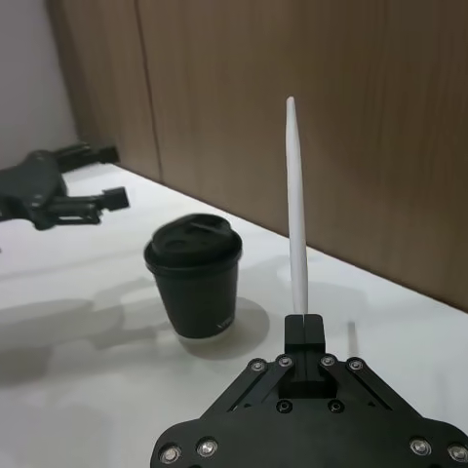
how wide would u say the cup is About 7.8 cm across.
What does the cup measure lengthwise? Probably 11.4 cm.
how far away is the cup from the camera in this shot It's 31.8 cm away.
